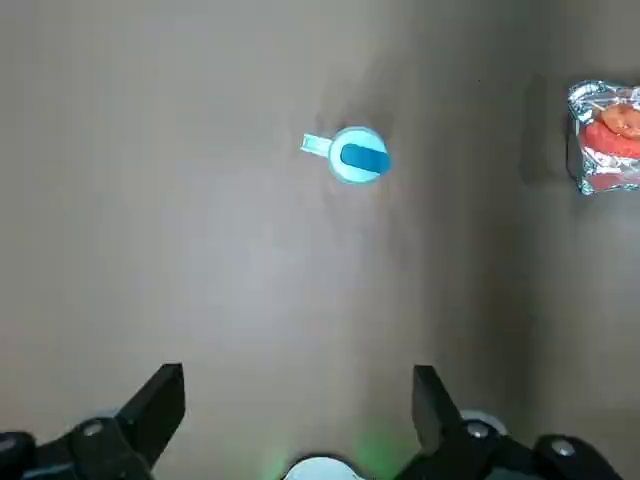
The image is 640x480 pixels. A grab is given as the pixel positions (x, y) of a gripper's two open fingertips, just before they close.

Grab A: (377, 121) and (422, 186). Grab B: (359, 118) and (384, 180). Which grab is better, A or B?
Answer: B

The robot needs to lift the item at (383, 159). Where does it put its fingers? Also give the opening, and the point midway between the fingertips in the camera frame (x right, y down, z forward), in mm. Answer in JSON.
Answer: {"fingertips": [[356, 118], [356, 191]], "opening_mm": 80, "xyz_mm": [40, -102, 440]}

